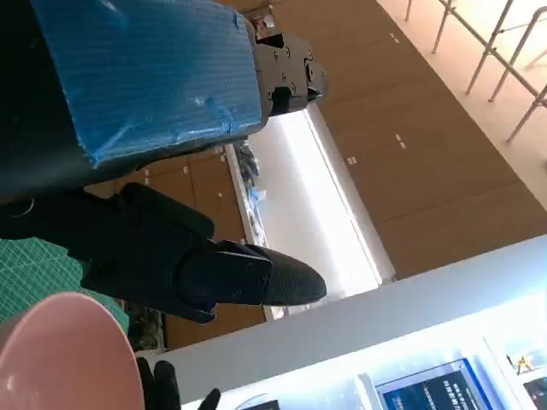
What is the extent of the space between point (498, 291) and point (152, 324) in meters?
1.43

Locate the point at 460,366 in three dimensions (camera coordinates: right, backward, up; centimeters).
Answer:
(53.8, -95.0, -45.8)

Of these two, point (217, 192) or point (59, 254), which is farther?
point (217, 192)

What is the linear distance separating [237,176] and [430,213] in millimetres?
1170

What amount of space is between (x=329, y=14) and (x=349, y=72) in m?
0.80

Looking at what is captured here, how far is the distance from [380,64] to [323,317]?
2086 millimetres

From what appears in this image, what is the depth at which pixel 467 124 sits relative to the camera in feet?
6.58

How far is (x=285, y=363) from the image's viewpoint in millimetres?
922

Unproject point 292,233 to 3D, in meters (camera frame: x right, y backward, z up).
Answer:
(0.128, -2.127, -0.167)

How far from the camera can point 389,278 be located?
5.449 feet

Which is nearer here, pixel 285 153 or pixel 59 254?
pixel 59 254

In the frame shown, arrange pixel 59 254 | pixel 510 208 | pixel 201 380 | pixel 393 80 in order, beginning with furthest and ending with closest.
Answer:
pixel 393 80, pixel 510 208, pixel 201 380, pixel 59 254

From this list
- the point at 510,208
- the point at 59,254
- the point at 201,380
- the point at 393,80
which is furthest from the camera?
the point at 393,80

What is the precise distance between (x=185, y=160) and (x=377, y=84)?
56.41 inches

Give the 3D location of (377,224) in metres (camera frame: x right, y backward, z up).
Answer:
(0.560, -1.790, -0.091)

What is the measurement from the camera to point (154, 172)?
232.5 centimetres

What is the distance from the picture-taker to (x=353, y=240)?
2.01m

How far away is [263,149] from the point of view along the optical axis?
2564mm

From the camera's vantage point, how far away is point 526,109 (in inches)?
93.73

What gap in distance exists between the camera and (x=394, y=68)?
7.775ft

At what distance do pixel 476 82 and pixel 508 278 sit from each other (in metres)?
2.27

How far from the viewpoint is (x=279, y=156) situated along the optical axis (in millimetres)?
2497
